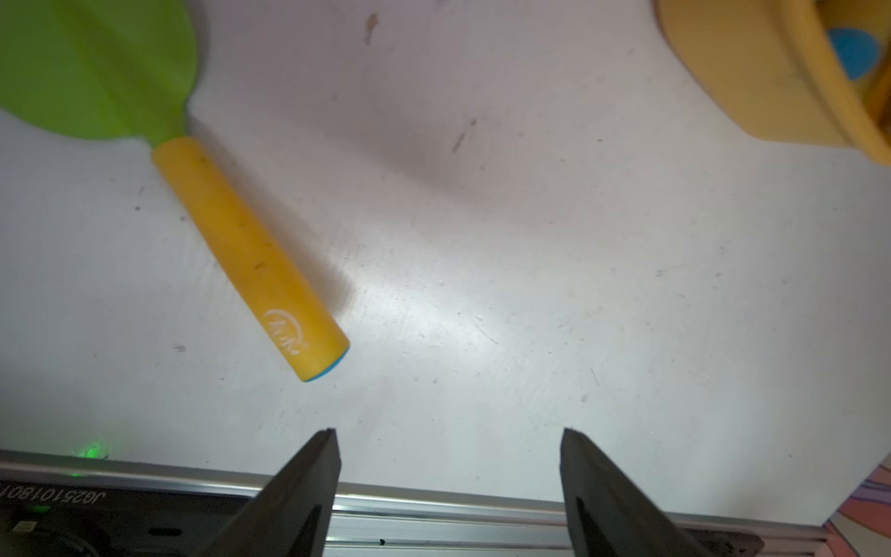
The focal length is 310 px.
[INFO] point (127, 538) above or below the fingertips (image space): below
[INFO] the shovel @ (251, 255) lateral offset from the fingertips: 3.0 in left
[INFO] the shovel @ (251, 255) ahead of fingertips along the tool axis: 1.9 in
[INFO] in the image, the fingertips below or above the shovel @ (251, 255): below
